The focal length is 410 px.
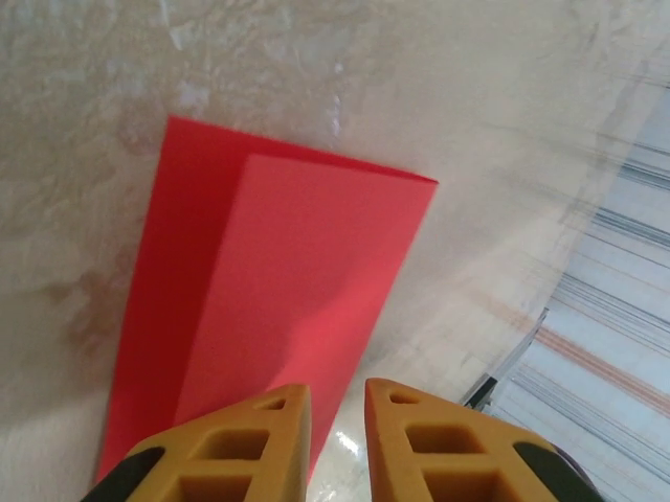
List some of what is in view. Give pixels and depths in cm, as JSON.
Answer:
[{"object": "bench", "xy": [471, 105], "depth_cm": 14.3}]

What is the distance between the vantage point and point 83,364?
0.256 ft

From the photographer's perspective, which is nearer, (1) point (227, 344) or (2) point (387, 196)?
(1) point (227, 344)

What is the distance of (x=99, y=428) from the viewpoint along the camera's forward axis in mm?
89

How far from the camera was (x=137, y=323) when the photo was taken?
0.257 feet

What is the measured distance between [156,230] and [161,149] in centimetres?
1.4

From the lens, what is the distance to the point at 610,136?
0.362 m

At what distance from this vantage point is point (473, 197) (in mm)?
185

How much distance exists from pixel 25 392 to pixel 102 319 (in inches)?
0.68

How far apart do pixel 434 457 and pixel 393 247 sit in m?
0.075

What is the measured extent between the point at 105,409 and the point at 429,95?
117mm

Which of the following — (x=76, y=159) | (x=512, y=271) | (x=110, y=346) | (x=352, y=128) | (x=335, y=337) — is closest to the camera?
(x=76, y=159)

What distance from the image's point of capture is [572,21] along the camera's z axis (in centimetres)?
17.3

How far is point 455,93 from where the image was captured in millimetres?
131

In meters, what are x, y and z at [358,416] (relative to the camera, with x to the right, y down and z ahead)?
(0.015, 0.088, 0.214)

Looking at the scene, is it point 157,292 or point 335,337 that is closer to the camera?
point 157,292

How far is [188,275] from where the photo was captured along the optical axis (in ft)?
0.233

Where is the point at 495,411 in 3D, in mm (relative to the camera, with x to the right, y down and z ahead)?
(322, 318, 791)
